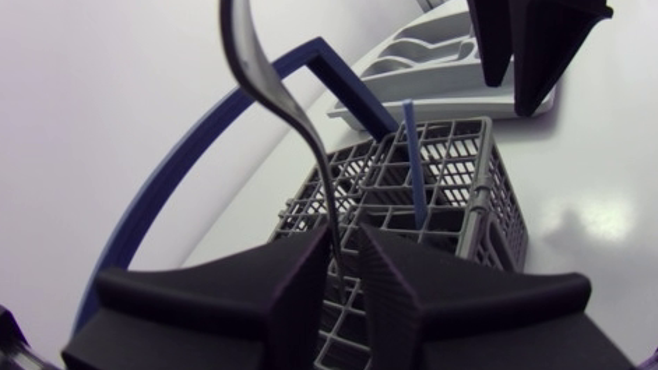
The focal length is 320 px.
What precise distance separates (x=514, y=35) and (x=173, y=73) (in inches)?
26.66

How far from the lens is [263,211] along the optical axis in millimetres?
559

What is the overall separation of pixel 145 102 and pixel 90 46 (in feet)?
0.619

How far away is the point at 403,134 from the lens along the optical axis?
0.211m

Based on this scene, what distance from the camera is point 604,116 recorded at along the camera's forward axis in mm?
219

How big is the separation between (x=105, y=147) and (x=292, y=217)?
21.21 inches

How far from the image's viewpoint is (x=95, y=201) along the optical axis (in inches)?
20.69

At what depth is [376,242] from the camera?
8.3 cm

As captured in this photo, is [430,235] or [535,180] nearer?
[430,235]

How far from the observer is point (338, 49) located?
0.880m

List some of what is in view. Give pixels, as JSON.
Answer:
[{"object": "blue stick", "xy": [414, 172]}, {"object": "fork", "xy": [259, 53]}]

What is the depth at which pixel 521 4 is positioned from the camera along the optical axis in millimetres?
110

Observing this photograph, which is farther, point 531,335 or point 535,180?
point 535,180

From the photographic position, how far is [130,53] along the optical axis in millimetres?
545

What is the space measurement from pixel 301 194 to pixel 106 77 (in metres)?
0.568

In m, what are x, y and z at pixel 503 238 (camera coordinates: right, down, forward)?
(0.101, 0.034, 0.164)

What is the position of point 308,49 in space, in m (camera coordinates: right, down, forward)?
(-0.013, -0.080, 0.175)

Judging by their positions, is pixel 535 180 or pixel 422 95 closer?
pixel 535 180
